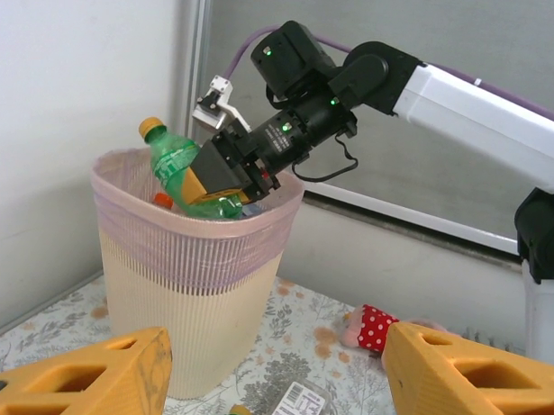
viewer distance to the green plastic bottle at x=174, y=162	392 mm
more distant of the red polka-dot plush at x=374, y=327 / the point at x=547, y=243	the red polka-dot plush at x=374, y=327
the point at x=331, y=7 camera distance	706 mm
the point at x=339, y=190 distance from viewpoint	814 mm
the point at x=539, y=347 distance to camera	378 mm
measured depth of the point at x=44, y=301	662 mm
